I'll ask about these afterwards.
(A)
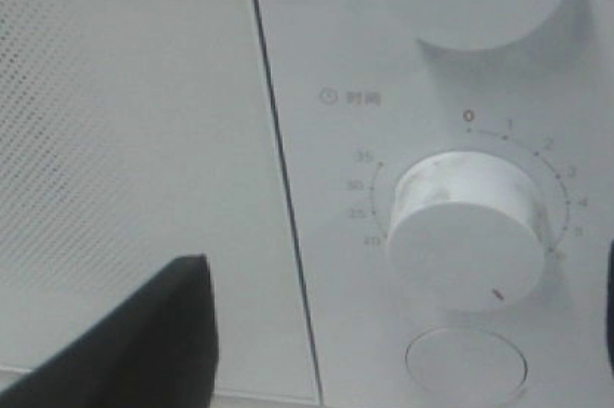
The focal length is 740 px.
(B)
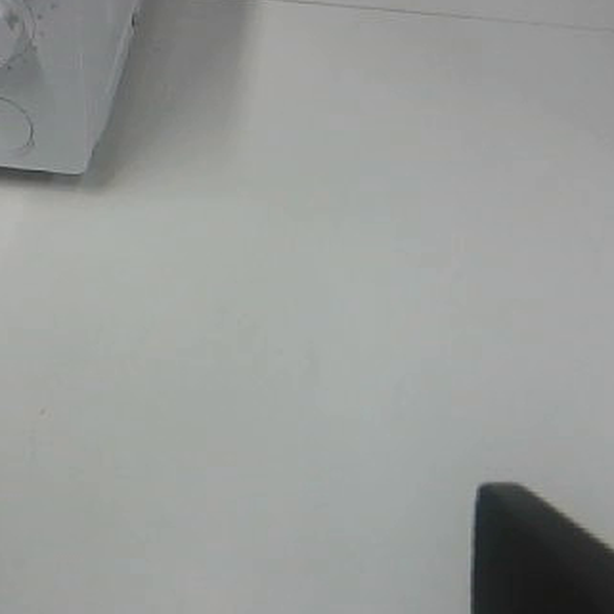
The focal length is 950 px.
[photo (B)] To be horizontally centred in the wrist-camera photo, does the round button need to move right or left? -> Right
